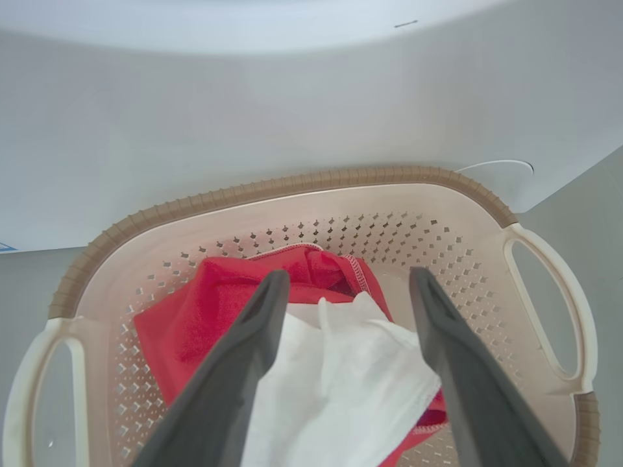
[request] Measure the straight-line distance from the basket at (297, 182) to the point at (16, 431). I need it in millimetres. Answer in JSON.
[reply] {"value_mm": 185}
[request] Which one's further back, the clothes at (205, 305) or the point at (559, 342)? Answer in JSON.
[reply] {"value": "point at (559, 342)"}
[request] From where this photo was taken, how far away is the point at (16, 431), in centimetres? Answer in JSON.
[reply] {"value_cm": 14.6}
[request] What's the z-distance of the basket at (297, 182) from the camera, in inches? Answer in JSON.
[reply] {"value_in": 8.6}
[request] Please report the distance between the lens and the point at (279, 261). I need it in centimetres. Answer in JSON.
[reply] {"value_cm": 23.1}
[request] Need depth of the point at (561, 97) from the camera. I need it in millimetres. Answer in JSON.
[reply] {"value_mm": 167}
